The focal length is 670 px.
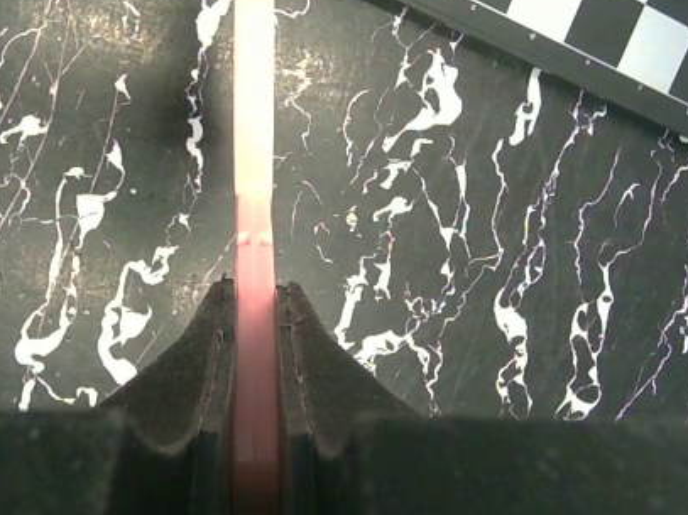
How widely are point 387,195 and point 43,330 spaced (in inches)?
7.48

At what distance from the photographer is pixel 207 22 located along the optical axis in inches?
11.93

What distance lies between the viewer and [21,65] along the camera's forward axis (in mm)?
282

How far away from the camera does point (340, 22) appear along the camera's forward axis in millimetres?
324

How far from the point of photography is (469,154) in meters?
0.37

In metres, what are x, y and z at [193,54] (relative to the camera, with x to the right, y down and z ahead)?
(-0.072, -0.097, 0.305)

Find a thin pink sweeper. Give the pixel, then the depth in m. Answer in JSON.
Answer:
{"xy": [256, 103], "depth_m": 0.150}

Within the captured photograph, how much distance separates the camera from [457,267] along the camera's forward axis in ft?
1.25

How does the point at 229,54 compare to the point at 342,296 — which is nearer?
the point at 229,54

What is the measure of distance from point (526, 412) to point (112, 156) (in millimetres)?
288

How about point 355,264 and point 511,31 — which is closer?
point 511,31

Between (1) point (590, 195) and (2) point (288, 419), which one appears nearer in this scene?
(2) point (288, 419)

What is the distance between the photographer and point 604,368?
0.43 meters

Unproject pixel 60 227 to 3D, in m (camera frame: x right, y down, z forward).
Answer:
(-0.137, -0.014, 0.307)

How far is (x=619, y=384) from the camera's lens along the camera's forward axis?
441 mm

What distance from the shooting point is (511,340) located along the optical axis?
0.41 meters

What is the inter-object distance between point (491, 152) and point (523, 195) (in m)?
0.03

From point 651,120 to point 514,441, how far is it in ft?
1.34
